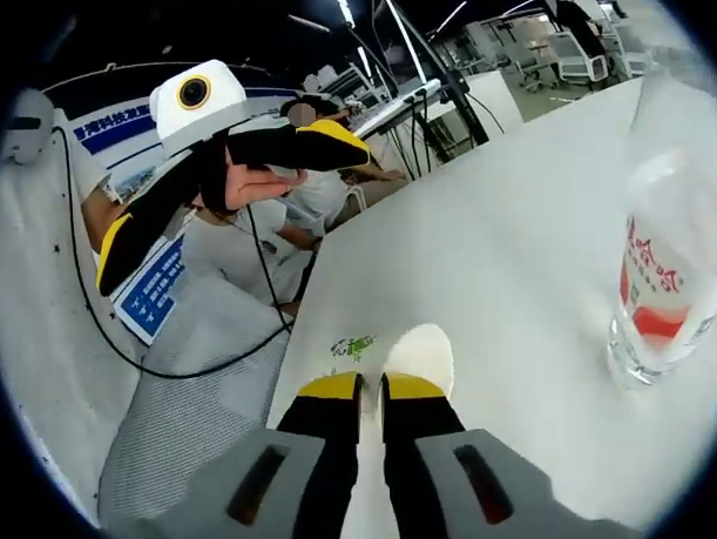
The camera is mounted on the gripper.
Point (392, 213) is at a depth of 41.1 cm.
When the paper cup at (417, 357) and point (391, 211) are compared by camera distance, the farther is point (391, 211).
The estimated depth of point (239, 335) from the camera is 29.9 cm.
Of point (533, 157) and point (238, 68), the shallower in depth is point (533, 157).
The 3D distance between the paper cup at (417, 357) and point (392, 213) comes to 31.9 cm.
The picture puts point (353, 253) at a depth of 39.2 cm.
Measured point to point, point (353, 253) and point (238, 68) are 386.9 cm apart.
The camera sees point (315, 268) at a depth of 45.1 cm.
